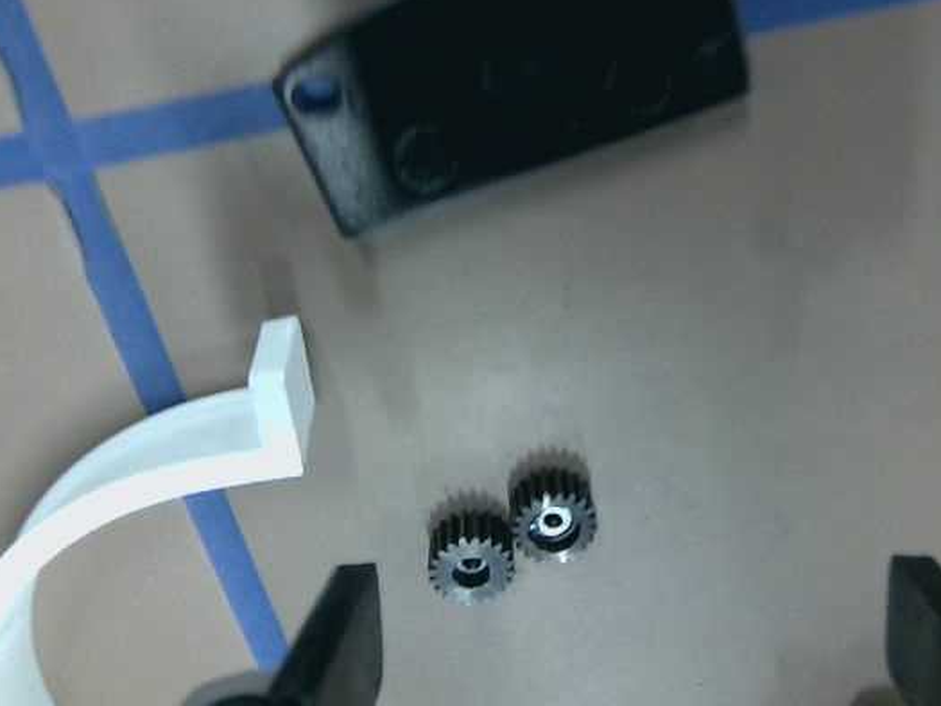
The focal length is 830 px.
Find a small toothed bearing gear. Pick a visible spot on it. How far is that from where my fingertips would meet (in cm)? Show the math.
Where the fingertips would meet: pixel (628, 577), depth ≈ 16.0 cm
Small toothed bearing gear: pixel (552, 509), depth ≈ 20.4 cm
Ahead = object depth - fingertip depth = 20.4 - 16.0 = 4.4 cm
Right of the fingertips ≈ -1.5 cm
Down from the fingertips ≈ -0.1 cm
Straight-line distance = √(ahead² + right² + down²) = √(4.4² + (-1.5)² + (-0.1)²) = 4.6 cm
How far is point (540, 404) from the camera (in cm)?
20.0
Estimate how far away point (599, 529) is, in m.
0.216
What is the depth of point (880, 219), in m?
0.191
